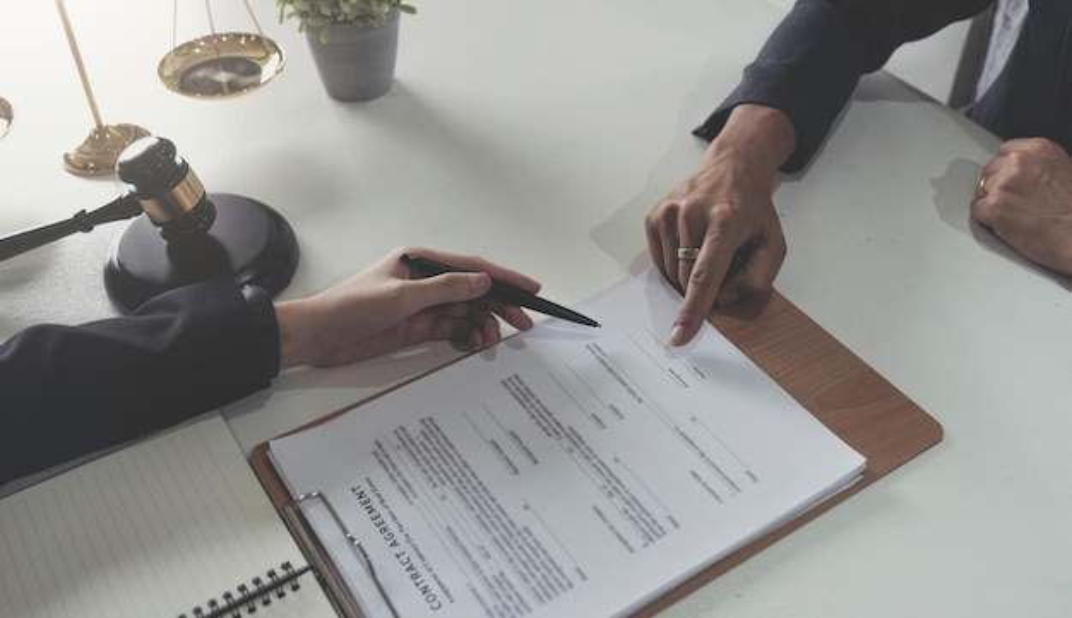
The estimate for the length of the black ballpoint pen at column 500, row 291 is 12.8 centimetres.
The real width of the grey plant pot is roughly 6.2 centimetres.
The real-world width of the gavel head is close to 3.7 centimetres.
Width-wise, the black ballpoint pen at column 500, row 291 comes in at 1.0 centimetres.
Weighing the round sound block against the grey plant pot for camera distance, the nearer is the round sound block.
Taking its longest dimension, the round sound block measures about 12.3 centimetres.
